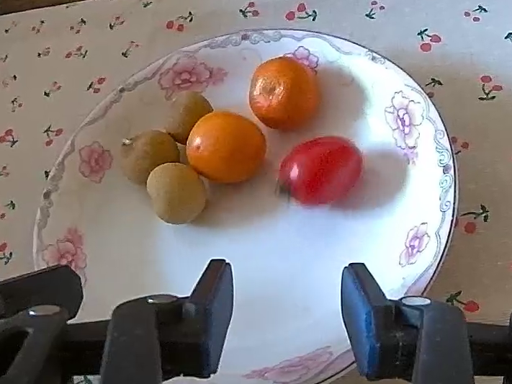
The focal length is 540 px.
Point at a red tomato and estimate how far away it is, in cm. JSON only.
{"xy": [321, 171], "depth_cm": 22.0}
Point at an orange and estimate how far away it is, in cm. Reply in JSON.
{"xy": [225, 145], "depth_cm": 23.5}
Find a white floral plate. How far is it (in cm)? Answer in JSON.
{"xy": [97, 222], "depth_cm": 24.7}
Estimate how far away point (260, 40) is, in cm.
27.2
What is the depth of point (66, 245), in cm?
23.1
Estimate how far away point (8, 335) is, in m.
0.078
